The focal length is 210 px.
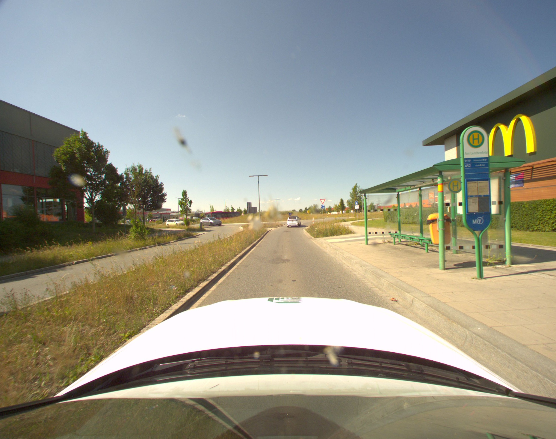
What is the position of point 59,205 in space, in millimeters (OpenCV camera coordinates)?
(-27003, -1548, 25215)

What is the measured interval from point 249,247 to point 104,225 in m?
24.0

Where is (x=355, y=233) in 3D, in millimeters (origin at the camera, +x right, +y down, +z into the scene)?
(4977, 1049, 14056)

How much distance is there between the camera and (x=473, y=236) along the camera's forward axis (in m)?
9.26

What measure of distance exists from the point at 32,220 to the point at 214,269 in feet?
58.0

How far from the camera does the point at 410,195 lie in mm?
8479

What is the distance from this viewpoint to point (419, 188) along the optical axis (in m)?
7.80

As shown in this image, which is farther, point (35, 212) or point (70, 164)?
point (70, 164)

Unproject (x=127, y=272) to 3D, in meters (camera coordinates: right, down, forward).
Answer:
(-3.79, 1.32, 5.13)

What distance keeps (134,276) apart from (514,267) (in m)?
8.58

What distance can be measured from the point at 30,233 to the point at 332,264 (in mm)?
18889

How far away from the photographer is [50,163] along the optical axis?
853 inches

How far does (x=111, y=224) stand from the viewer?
25.8m

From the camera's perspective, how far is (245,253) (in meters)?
9.14

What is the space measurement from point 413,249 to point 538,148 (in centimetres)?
1584

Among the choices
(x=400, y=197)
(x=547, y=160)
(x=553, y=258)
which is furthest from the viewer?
(x=547, y=160)

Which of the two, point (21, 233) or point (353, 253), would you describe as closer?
point (353, 253)

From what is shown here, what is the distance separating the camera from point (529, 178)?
1491cm

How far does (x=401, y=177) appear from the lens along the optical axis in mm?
6024

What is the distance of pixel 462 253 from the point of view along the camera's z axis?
20.0 feet

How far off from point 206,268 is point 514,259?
7.77 metres

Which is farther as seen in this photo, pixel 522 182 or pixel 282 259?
pixel 522 182

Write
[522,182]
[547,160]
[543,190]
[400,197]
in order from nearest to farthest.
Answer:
[400,197] → [547,160] → [543,190] → [522,182]
